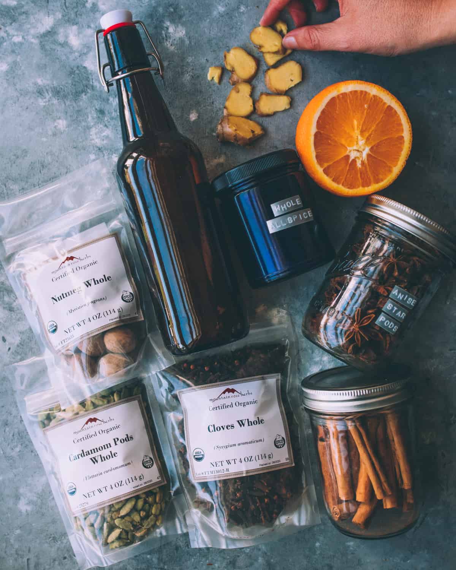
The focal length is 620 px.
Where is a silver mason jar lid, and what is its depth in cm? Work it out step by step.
Pixel: (354, 390)
Edges: (303, 393), (411, 386)
Apparent span = √((411 − 303)² + (393 − 386)²) = 108 px
Actual span ≈ 8.1 cm
Distance = focal length × actual span ÷ apparent span = 620 × 8.1 ÷ 108 = 46.5 cm
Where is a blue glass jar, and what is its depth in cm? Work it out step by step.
Pixel: (272, 218)
Edges: (250, 160), (294, 274)
Apparent span = √((294 − 250)² + (274 − 160)²) = 122 px
Actual span ≈ 9.3 cm
Distance = focal length × actual span ÷ apparent span = 620 × 9.3 ÷ 122 = 47.3 cm
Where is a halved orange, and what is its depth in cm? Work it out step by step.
Pixel: (354, 138)
Edges: (315, 181), (393, 95)
Apparent span = √((393 − 315)² + (181 − 95)²) = 116 px
Actual span ≈ 8.8 cm
Distance = focal length × actual span ÷ apparent span = 620 × 8.8 ÷ 116 = 47.0 cm
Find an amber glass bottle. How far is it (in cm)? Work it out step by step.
Pixel: (170, 211)
Edges: (118, 24), (211, 346)
Apparent span = √((211 − 118)² + (346 − 24)²) = 335 px
Actual span ≈ 24.8 cm
Distance = focal length × actual span ÷ apparent span = 620 × 24.8 ÷ 335 = 45.9 cm
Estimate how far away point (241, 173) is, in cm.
46.1
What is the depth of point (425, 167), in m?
0.514
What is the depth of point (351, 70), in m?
0.517
